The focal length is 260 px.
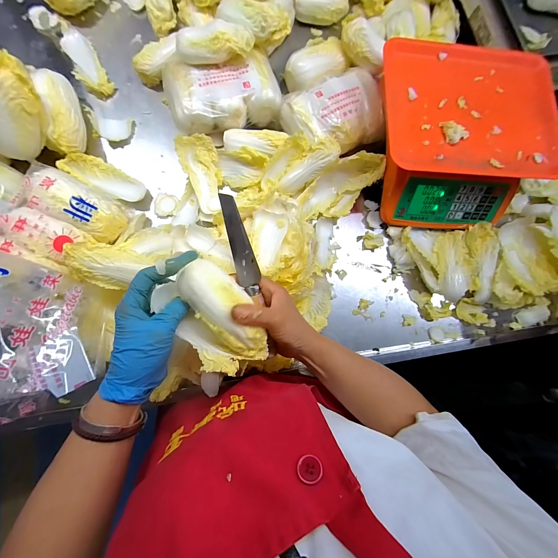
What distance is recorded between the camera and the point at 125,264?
1.113ft

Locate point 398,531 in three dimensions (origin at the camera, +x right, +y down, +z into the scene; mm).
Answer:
(78, 165, 169)

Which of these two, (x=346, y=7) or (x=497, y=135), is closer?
(x=497, y=135)

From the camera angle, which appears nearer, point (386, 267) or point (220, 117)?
point (220, 117)

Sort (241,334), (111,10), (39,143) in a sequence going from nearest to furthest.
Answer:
(241,334), (39,143), (111,10)

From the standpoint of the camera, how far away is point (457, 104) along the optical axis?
421mm

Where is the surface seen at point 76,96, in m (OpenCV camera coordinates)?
(-0.341, -0.307, 0.434)

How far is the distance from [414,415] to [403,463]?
0.365 ft

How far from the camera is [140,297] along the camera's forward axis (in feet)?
0.84

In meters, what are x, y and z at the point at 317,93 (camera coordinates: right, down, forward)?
(0.067, -0.318, 0.443)

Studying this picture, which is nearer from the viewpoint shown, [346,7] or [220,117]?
[220,117]

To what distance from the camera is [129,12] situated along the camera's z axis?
499 millimetres

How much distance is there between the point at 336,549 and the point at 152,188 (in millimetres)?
514

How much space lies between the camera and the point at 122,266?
33.7 cm

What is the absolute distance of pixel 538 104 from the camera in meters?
0.42

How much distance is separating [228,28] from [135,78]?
20.7cm

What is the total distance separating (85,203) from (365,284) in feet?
1.53

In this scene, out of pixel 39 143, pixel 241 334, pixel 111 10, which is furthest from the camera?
pixel 111 10

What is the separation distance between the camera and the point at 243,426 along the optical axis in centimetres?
22.7

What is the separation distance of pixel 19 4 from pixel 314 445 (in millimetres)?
862

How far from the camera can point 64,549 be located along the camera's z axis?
0.21 m

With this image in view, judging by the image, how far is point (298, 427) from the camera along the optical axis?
0.712ft

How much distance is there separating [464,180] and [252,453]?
1.652ft
